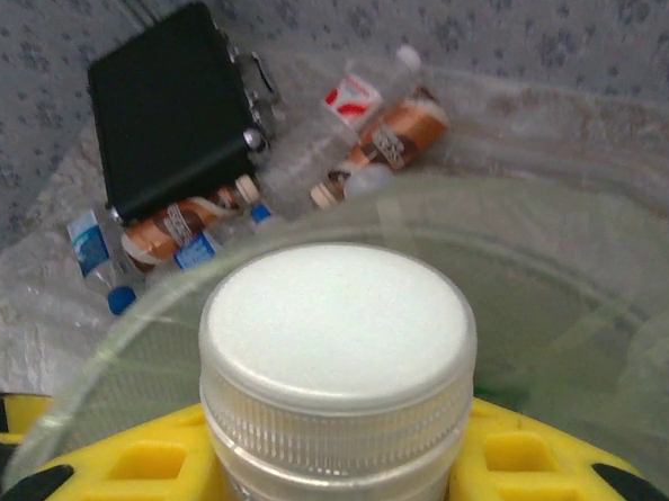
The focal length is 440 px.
(1) The white-capped bottle at <338, 330>: less than 5 cm from camera?
[a] Yes [b] No
Solution: [b] No
(2) Find the depth of the spot at <105, 68>.
[a] 62.9 cm [b] 24.2 cm [c] 101.3 cm [d] 39.0 cm
Solution: [a] 62.9 cm
(3) Out of the spot at <0, 68> and the spot at <440, 121>, which is closer in?
[a] the spot at <440, 121> [b] the spot at <0, 68>
Solution: [a] the spot at <440, 121>
(4) please estimate depth for the spot at <558, 264>
[a] 29.9 cm [b] 13.8 cm
Solution: [b] 13.8 cm
(5) Quick one: the spot at <101, 303> or the spot at <172, 432>, which is farther out from the camera?
[a] the spot at <172, 432> [b] the spot at <101, 303>
Solution: [b] the spot at <101, 303>
(6) How much distance separates the camera from the spot at <472, 135>?
[a] 8.8 cm [b] 27.5 cm [c] 48.7 cm [d] 15.6 cm
Solution: [c] 48.7 cm
